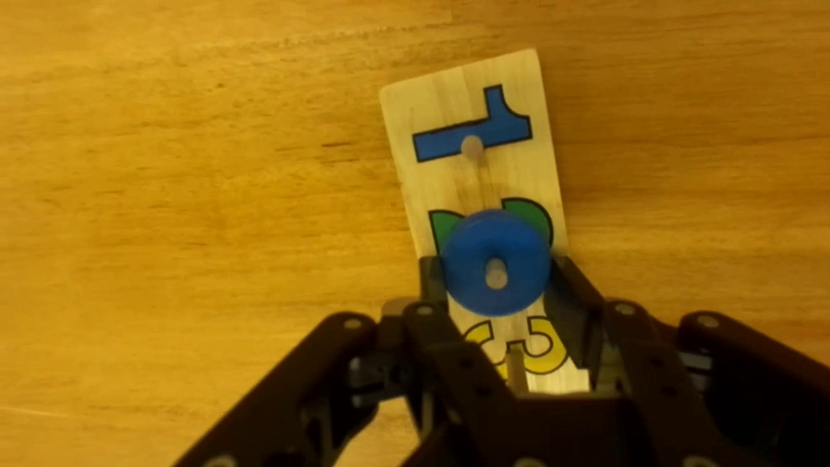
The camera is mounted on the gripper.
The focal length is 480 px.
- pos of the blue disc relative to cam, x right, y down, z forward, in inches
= 1.0, 0.0, 6.1
